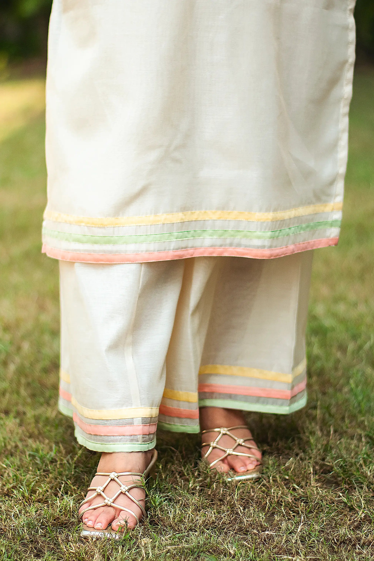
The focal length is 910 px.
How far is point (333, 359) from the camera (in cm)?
194.8
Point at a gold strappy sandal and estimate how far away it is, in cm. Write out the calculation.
Position in the image: (111, 500)
Edges: (84, 536), (155, 450)
Size in pixels = sqrt((155 - 84)**2 + (536 - 450)**2) = 112 px
Actual size ~ 16.7 cm
Distance = focal length * actual size / size in pixels = 910 * 16.7 / 112 = 135.7 cm
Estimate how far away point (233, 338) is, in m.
1.53
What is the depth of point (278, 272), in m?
1.50
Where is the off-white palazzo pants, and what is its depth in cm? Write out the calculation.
Position in the image: (178, 343)
Edges: (61, 370), (306, 314)
Size in pixels = sqrt((306 - 61)**2 + (370 - 314)**2) = 251 px
Actual size ~ 39.4 cm
Distance = focal length * actual size / size in pixels = 910 * 39.4 / 251 = 142.8 cm
